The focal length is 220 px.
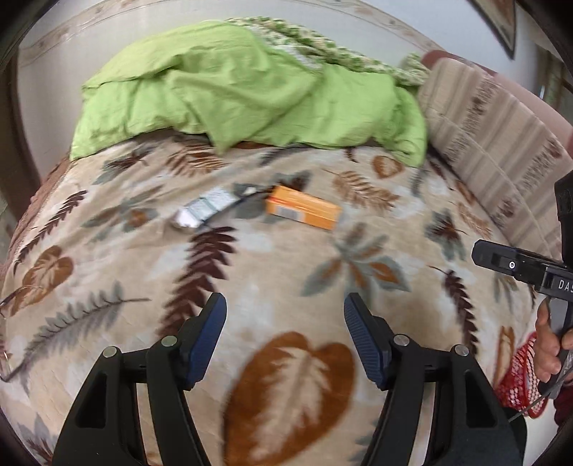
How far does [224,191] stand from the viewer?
0.30 meters

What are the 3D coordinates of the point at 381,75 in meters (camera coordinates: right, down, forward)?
(0.325, -0.554, 0.539)

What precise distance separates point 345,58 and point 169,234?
74.8cm

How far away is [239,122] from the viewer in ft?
1.36

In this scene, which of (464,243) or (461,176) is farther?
(461,176)

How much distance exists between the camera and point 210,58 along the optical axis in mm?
330

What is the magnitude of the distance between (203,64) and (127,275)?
0.43 metres

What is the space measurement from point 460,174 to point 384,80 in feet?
1.32

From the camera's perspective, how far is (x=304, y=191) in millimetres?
385

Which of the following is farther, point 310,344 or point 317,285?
point 317,285

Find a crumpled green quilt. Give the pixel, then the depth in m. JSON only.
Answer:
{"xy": [251, 90], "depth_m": 0.395}

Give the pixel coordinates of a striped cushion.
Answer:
(494,143)

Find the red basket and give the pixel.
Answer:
(516, 380)

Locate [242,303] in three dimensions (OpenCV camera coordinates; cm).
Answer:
(-4.6, 6.9, 22.8)

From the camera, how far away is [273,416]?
5.79 inches

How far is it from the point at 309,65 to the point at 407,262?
20.49 inches

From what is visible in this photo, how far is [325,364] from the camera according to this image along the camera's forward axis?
191mm

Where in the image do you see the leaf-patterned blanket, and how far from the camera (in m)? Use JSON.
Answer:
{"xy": [287, 272], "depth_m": 0.265}

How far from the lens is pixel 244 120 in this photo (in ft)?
1.37

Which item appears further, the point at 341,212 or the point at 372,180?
the point at 372,180

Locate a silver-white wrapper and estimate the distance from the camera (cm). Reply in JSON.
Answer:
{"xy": [206, 209], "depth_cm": 27.3}

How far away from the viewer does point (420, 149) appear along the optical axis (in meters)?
0.53

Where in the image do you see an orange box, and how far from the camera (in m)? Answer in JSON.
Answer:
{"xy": [303, 207], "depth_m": 0.315}
